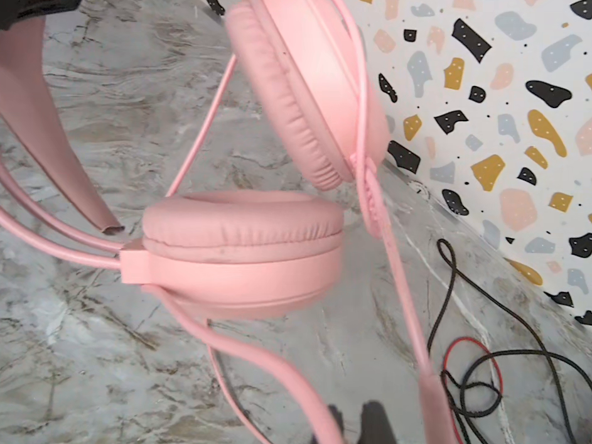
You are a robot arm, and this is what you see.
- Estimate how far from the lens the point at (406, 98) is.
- Depth: 0.573 metres.
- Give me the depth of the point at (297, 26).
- About 0.169 metres.
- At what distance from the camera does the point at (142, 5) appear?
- Approximately 0.649 metres.
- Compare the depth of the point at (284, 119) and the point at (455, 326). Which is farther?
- The point at (455, 326) is deeper.
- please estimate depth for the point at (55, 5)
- It's 0.245 metres away.
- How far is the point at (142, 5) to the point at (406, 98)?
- Just about 0.415 metres.
